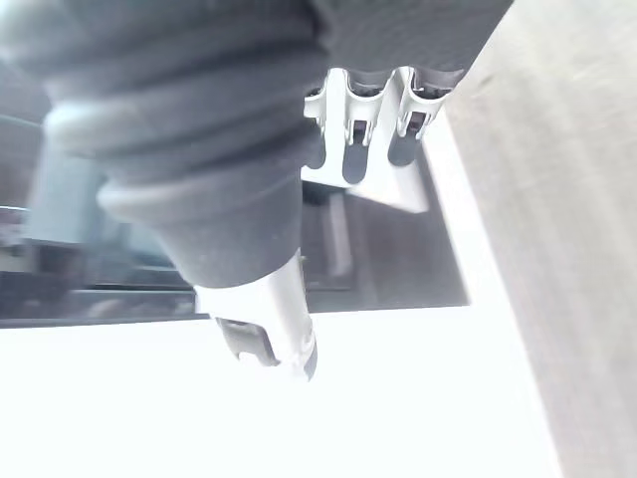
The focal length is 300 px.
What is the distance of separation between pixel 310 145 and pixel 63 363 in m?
0.175

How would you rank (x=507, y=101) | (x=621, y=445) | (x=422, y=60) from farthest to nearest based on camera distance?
1. (x=507, y=101)
2. (x=621, y=445)
3. (x=422, y=60)

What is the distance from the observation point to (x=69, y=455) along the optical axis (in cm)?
15.0

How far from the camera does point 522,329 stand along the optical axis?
522 millimetres

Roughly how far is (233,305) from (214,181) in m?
0.044

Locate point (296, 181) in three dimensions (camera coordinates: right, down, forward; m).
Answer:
(-0.004, -0.018, 0.077)

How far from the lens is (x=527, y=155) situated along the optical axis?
1.807 feet

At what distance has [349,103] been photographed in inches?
4.97

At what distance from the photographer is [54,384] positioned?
0.150 meters

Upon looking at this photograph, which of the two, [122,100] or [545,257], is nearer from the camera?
[122,100]

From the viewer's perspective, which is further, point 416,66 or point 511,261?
point 511,261

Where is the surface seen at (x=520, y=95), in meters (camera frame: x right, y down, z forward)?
(0.395, -0.294, 0.565)

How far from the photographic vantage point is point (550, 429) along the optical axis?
0.463 meters

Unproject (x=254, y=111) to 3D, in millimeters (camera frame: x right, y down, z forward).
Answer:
(-12, -30, 64)

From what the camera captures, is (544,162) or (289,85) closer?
(289,85)

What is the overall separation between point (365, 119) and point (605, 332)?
0.548 meters

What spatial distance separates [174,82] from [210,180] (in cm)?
1.8

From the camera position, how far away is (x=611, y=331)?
0.437m

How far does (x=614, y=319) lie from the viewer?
0.435 meters

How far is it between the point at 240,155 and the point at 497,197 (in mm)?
646

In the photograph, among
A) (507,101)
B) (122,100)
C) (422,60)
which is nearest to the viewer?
(122,100)

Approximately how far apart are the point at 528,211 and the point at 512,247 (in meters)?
0.069

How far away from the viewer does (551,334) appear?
19.42 inches
